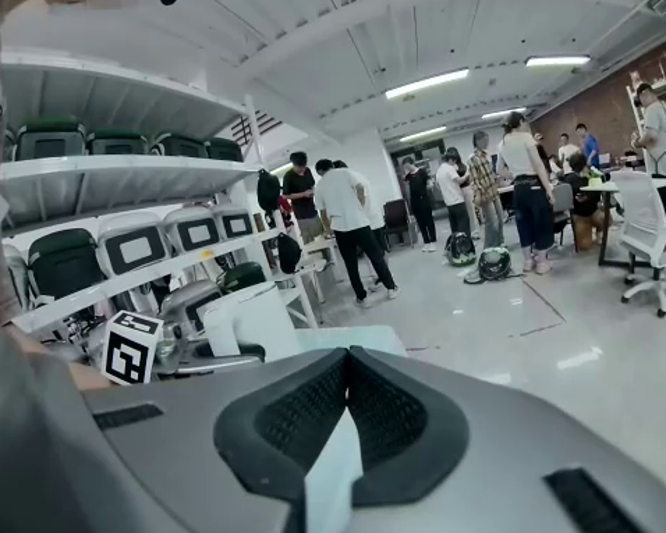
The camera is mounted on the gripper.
**distance camera the point seen at x=244, y=317**
0.30 meters.

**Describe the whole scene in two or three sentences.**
A bright indoor workspace with a shiny pale floor has many people standing and sitting around, some near tables. On the left, white shelves hold rows of grey and dark green equipment. The gripper's dark jaws are in the foreground, with a black-and-white marker cube off to the left.

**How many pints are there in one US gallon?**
There are eight pints in one US gallon.

**The spot at x=349, y=210 farther than the spot at x=535, y=324 by?**
0.99 meters.

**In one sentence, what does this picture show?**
It shows a wide-angle view from behind a gripper of a busy room with people gathered in groups and shelves of equipment on the left.

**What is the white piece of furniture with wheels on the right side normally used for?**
Sitting on

**farther from camera: the spot at x=273, y=215 or the spot at x=488, y=106?**
The spot at x=488, y=106.

